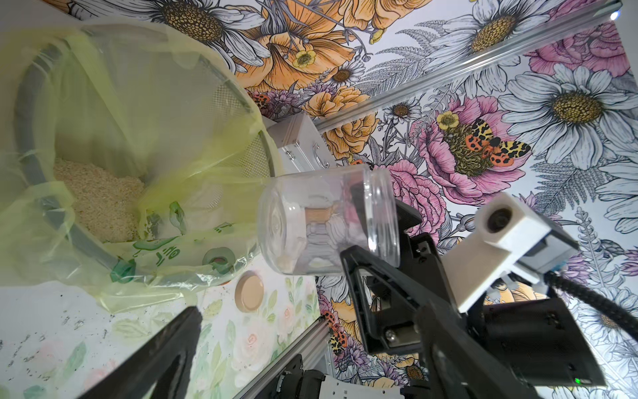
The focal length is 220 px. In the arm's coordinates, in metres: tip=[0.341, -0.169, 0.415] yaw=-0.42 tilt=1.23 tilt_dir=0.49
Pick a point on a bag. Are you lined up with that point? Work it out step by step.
Bag: pixel (101, 204)
Spot straight below the gripper: (140, 306)
Error right in the image ≈ 0.017 m (measured parallel to the ground, though from here the point appears left of the landing spot)
Error up in the image ≈ 0.117 m
Image right, in the arm's axes = (cos(yaw), sin(yaw)) = (cos(-0.42), sin(-0.42)) = (0.913, -0.408)
Image up, in the arm's axes = (-sin(yaw), cos(yaw)) = (0.408, 0.913)
Move = error right × image right + error up × image up = 0.017 × (0.913, -0.408) + 0.117 × (0.408, 0.913) = (0.063, 0.100) m
Goal = tip + move = (0.341, -0.169) + (0.063, 0.100) = (0.404, -0.069) m
Distance to move = √(0.063² + 0.100²) = 0.118 m
Lined up (within 0.02 m)? 0.118 ≥ 0.02, so no
